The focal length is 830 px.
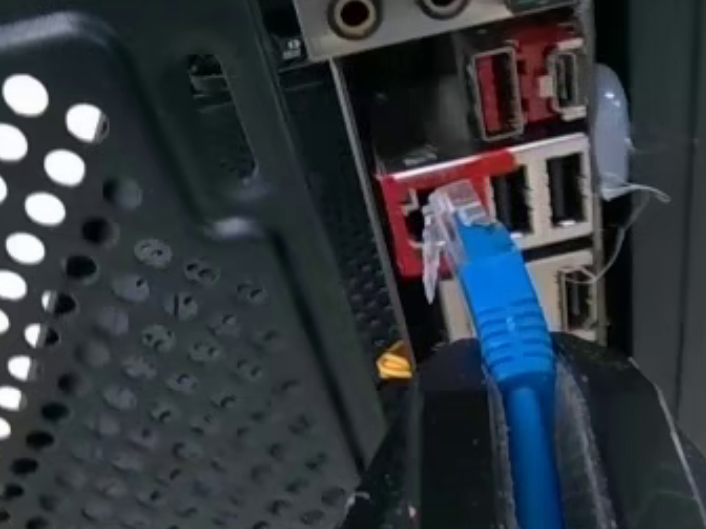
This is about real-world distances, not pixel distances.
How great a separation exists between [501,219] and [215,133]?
4.5cm

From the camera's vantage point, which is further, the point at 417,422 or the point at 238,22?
the point at 238,22

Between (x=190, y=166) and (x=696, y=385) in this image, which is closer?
(x=190, y=166)

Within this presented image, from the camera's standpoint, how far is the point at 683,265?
0.135 m

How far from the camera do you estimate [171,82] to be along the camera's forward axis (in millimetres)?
109

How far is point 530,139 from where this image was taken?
121 millimetres

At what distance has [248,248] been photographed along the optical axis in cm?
12.5

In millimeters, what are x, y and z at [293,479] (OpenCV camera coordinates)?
(-11, 41, 158)

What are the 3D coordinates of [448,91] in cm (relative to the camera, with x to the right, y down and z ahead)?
(1.4, -2.5, 11.8)

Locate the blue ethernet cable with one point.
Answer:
(507, 336)

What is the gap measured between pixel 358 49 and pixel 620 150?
0.043 m

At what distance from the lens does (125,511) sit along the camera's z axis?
159mm

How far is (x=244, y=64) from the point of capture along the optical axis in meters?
0.109

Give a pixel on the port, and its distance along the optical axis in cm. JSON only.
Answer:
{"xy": [419, 215], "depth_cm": 12.6}

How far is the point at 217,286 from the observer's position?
129mm

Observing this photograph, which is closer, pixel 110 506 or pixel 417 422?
pixel 417 422

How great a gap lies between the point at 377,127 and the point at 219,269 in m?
0.032

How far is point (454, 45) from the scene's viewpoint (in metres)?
0.114

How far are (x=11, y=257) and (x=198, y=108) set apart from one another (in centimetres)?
3.6
